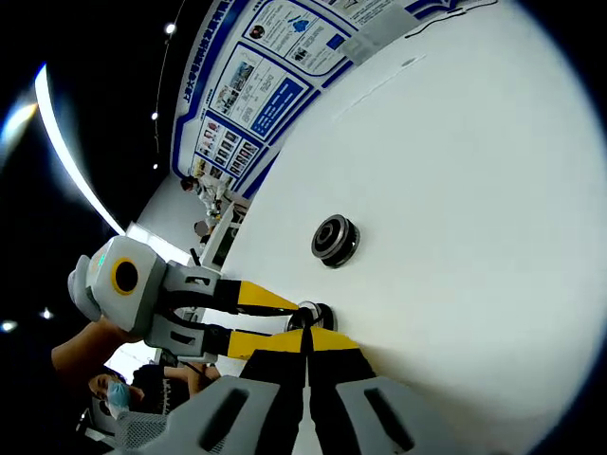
The depth of the spot at pixel (176,112) exceeds that of the spot at pixel (327,158) by one hundred ninety-five centimetres.
Relative to the camera, the spot at pixel (245,186) is deeper than the spot at pixel (438,150) by three hundred fifty-two centimetres.
Comparing the spot at pixel (229,107) with the spot at pixel (264,144), the object at greater depth is the spot at pixel (264,144).
The range from the camera to the spot at pixel (241,114) is two hundred twenty-six centimetres.
